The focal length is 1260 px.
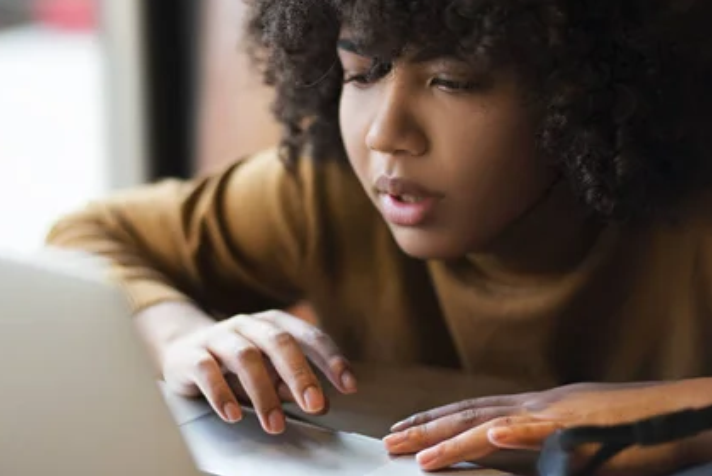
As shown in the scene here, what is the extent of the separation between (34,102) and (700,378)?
1.66 metres

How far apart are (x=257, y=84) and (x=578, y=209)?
47 centimetres

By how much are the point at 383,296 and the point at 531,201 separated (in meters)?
0.23

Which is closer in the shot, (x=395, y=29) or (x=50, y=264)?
(x=50, y=264)

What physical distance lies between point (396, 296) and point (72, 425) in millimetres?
565

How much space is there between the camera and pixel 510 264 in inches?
44.1

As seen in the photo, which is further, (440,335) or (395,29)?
(440,335)

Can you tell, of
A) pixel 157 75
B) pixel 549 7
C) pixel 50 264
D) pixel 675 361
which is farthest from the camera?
pixel 157 75

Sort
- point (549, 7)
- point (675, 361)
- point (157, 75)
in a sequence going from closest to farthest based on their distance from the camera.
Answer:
point (549, 7)
point (675, 361)
point (157, 75)

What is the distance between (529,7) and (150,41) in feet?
3.38

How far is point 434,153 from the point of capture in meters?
0.94

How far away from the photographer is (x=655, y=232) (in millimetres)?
1067

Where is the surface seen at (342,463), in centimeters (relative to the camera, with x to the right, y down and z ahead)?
(-1, 15, 83)

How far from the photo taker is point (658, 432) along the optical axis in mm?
821

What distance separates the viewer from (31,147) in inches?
87.7

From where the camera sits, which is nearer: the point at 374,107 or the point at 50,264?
the point at 50,264

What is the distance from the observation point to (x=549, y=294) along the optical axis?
1102 mm

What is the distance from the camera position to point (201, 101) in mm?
1818

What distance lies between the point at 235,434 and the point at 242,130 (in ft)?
2.96

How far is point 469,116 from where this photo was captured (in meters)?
0.93

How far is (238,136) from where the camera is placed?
1.74 m

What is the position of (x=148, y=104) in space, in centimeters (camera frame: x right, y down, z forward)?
(-31, -20, 185)

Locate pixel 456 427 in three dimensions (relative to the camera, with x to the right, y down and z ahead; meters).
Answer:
(0.07, 0.13, 0.85)
